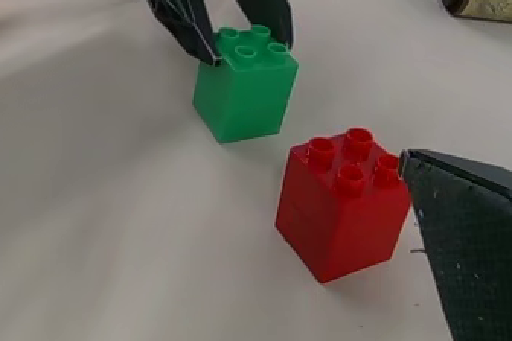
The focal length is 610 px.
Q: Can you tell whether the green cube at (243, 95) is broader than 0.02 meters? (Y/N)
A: Y.
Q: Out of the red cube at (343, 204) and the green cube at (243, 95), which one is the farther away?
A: That's the green cube.
